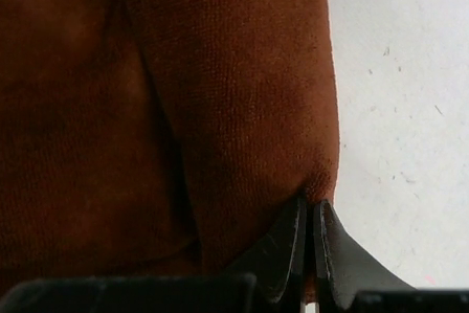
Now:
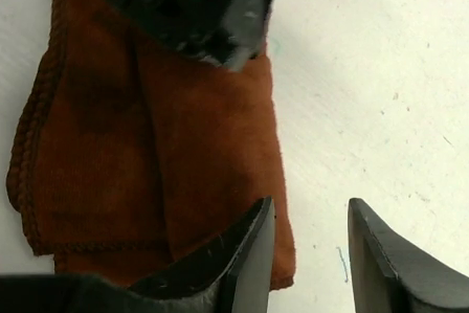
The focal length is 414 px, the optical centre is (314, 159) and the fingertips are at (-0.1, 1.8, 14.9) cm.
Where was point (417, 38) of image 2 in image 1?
out of view
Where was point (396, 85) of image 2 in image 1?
[388, 37]
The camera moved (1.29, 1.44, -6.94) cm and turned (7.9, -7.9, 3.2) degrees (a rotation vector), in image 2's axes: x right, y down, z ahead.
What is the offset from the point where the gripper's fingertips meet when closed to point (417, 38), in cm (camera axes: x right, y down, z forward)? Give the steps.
Match in image 1: out of view, so can't triangulate
Depth ≈ 34.2 cm
Right of the camera = (x - centre x) × depth / focal length = (417 - 314) × 34.2 / 414 = 8.5 cm
Down from the camera = (y - centre y) × depth / focal length = (38 - 159) × 34.2 / 414 = -10.0 cm
From the fingertips = (right, down, depth) - fingertips = (8.5, -10.0, 34.2) - (-0.1, 1.8, 14.9) = (8.6, -11.8, 19.3) cm
Between the fingers? no
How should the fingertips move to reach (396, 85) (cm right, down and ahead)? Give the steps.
Match in image 1: (388, 37)
Lens distortion: small
With the camera's turn undone = (388, 37) rotated by (-7.9, 7.9, -3.2) degrees = (440, 89)
Parallax in x = 440 - 396 = 44 px
Pixels from centre = 440 - 314 = 126 px
Depth = (focal length × move right - pixels from centre × move ahead) / parallax = (414 × 1.29 - 126 × (-6.94)) / 44 = (534.06 - (-874.44)) / 44 = 1408.5 / 44 = 32.0 cm
Right of the camera = (x - centre x) × depth / focal length = (396 - 314) × 32.0 / 414 = 6.3 cm
Down from the camera = (y - centre y) × depth / focal length = (85 - 159) × 32.0 / 414 = -5.7 cm
From the fingertips = (right, down, depth) - fingertips = (6.3, -5.7, 32.0) - (-0.1, 1.8, 14.9) = (6.4, -7.5, 17.1) cm
Between the fingers? no
